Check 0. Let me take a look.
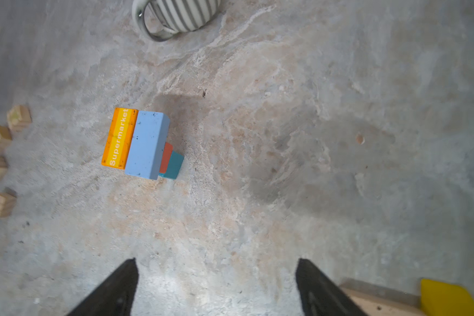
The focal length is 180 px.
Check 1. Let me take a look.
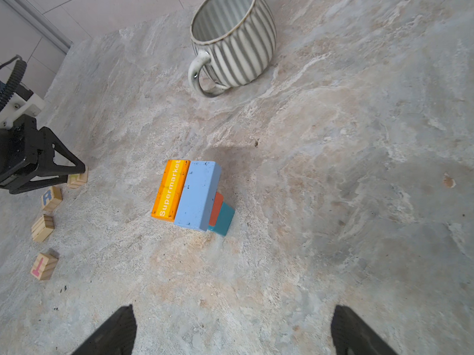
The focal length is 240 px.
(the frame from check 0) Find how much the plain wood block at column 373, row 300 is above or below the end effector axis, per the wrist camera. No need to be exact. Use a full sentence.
In the eye-in-hand camera, the up/down gap between the gripper's aim and the plain wood block at column 373, row 300 is 8 cm down.
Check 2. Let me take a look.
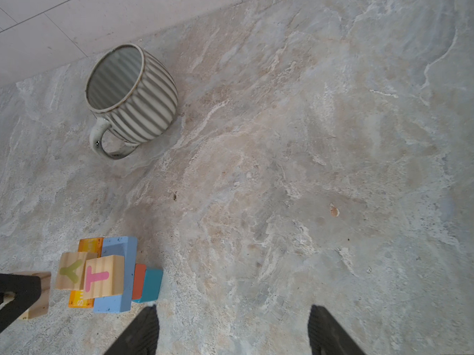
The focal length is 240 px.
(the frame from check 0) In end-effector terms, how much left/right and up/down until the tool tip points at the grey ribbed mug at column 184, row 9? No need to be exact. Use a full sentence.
For the TCP to aim directly at the grey ribbed mug at column 184, row 9, the required in-plane correction is 3 cm left and 14 cm up.
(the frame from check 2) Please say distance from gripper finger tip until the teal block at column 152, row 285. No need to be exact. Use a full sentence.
Distance from the claw tips to the teal block at column 152, row 285 is estimated at 18 cm.
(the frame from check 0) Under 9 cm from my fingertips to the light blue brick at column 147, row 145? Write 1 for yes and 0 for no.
0
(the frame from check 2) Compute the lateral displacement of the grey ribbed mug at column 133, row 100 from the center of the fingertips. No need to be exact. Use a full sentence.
The left/right gap between the gripper fingers and the grey ribbed mug at column 133, row 100 measures 10 cm left.
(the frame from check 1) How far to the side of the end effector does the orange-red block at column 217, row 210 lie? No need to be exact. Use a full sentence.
The TCP must translate sideways to align with the orange-red block at column 217, row 210, by 1 cm left.
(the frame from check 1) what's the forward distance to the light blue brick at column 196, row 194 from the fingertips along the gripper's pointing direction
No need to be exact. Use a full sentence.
Measured along the approach axis, the fingertips are short of the light blue brick at column 196, row 194 by 13 cm.
